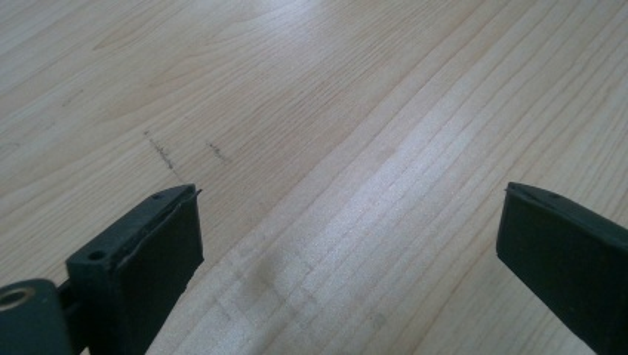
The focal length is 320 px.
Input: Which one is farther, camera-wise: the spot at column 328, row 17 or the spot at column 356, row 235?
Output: The spot at column 328, row 17
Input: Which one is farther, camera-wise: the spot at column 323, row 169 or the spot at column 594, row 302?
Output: The spot at column 323, row 169
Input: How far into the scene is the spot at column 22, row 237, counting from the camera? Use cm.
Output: 14.7 cm
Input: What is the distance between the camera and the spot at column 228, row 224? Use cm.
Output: 13.8 cm
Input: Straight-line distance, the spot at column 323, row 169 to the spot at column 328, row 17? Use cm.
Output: 9.8 cm
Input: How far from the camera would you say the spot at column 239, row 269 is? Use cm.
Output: 12.9 cm
